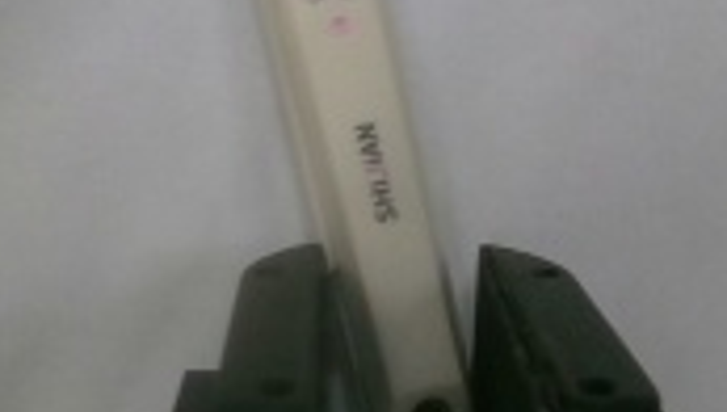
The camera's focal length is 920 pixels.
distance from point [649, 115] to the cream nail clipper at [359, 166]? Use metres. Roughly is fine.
about 0.04 m
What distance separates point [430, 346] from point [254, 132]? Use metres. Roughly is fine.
about 0.04 m
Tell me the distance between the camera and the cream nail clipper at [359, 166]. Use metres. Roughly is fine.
about 0.10 m
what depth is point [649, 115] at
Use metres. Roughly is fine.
about 0.12 m
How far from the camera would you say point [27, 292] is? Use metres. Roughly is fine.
about 0.10 m
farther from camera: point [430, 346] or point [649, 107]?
point [649, 107]
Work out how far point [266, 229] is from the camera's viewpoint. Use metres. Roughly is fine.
about 0.11 m
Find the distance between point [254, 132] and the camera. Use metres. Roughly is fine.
about 0.11 m
